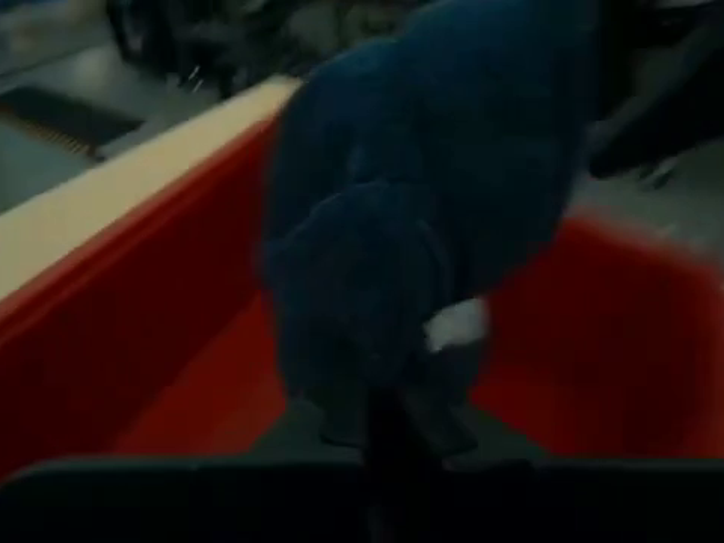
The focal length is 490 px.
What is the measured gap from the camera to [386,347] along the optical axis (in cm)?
9.4

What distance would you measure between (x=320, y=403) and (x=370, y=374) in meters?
0.02

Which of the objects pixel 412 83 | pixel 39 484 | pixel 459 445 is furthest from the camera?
pixel 412 83

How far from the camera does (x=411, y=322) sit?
93mm

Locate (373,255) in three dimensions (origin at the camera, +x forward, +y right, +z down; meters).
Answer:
(0.092, 0.002, -0.003)

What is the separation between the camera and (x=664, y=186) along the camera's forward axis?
230.7 centimetres

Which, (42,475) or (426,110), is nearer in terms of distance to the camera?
(42,475)

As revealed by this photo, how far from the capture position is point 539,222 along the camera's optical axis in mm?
101

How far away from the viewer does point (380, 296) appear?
3.68 inches

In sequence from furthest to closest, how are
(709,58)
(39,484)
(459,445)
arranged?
(709,58)
(459,445)
(39,484)

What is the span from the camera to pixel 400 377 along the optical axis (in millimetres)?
86

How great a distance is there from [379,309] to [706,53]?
135 millimetres

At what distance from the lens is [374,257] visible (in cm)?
9.2

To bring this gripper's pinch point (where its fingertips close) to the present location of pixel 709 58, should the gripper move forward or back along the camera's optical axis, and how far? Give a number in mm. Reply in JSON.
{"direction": "forward", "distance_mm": 40}

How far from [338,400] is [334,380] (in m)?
0.01

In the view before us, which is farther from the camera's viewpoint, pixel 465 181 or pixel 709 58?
pixel 709 58

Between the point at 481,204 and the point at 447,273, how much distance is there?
0.02 metres

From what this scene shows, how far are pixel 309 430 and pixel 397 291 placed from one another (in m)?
0.04

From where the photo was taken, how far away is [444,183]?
9.6cm

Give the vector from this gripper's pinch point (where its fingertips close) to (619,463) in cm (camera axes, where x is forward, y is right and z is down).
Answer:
(-7.3, 1.5, -0.6)

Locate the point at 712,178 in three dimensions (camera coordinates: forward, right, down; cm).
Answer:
(234.1, 163.0, -43.1)

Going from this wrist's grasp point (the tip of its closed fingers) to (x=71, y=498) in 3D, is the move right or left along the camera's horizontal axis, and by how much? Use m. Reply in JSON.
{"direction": "left", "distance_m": 0.026}

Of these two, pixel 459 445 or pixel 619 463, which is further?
pixel 459 445

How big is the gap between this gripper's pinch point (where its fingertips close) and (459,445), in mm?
49

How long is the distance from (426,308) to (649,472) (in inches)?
2.33

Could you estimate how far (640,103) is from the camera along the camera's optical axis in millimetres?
162

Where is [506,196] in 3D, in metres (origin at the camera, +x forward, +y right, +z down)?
(0.099, 0.029, -0.015)
